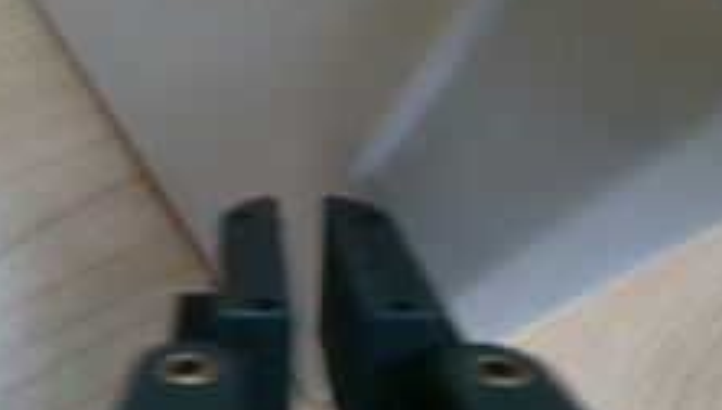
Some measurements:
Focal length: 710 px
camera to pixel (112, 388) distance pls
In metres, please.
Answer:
About 0.133 m
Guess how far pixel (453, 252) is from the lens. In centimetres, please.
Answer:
About 9.2 cm
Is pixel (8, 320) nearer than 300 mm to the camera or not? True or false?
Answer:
True
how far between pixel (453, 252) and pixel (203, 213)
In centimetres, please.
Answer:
About 7.0 cm
